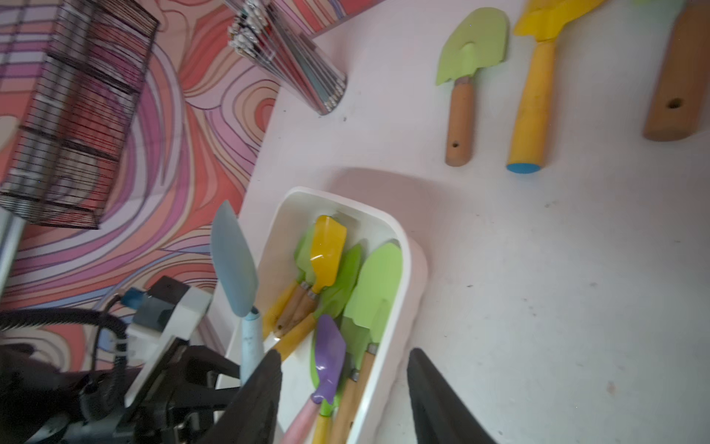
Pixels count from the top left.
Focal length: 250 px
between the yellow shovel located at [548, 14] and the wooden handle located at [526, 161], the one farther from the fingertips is the yellow shovel.
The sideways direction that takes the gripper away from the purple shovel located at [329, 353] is right.
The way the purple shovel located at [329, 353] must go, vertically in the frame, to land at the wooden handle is up.
